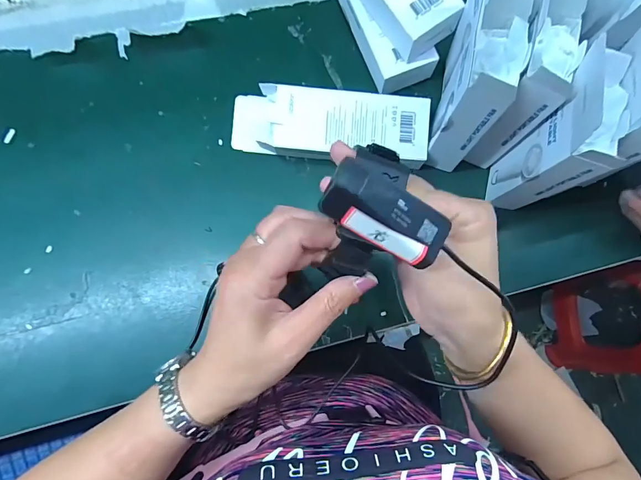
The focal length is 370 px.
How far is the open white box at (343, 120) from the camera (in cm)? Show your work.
Endpoints: (232, 117), (429, 134)
Actual size ≈ 21.3 cm
Size in pixels = √((429 - 232)² + (134 - 117)²) = 198 px
Distance = focal length · actual size / size in pixels = 370 · 21.3 / 198 = 39.8 cm
